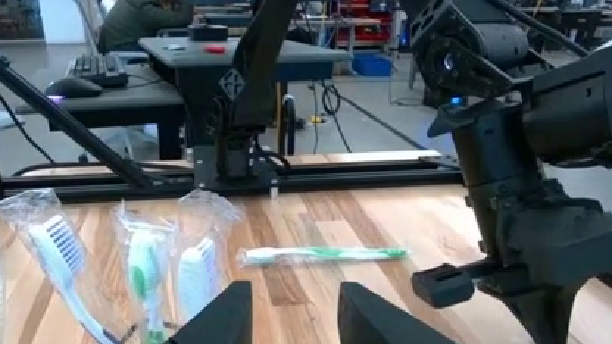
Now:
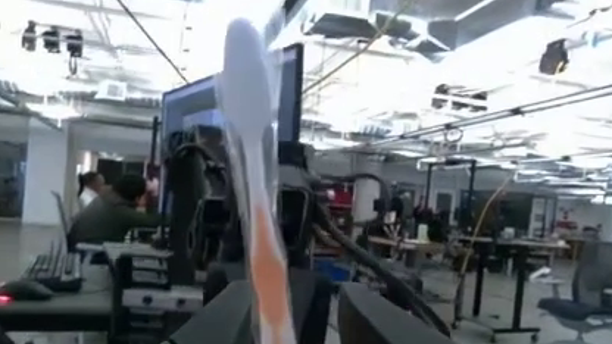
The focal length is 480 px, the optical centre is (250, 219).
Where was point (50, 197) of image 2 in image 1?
[70, 4]
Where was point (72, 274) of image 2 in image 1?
[116, 70]
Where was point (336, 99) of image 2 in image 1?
out of view
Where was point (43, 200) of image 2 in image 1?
[62, 14]
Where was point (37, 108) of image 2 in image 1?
out of view
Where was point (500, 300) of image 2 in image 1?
hidden
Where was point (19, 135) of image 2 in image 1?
out of view
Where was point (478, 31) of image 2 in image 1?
out of view
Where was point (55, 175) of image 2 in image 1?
out of view
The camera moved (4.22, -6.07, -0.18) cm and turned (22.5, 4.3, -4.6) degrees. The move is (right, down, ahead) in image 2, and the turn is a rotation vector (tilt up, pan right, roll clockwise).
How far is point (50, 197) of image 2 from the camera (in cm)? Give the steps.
Match in image 1: (70, 4)
Lens distortion: small
With the camera's turn undone = (70, 4) rotated by (-22.5, -4.3, 4.6) degrees = (56, 188)
Parallax in y = 188 - 197 = -9 px, too small to triangulate
Estimated depth ≈ 485.4 cm
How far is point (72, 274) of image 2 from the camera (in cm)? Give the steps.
Match in image 1: (116, 70)
Lens distortion: small
With the camera's turn undone = (116, 70) rotated by (-22.5, -4.3, 4.6) degrees = (88, 251)
Parallax in y = 251 - 274 = -23 px
Pixels from centre = 251 - 219 = 32 px
Depth = (focal length × move down - pixels from centre × move ahead) / parallax = (480 × (-6.07) - 32 × (-0.18)) / (-23) = (-2913.6 - (-5.76)) / (-23) = -2907.84 / (-23) = 126.4 cm
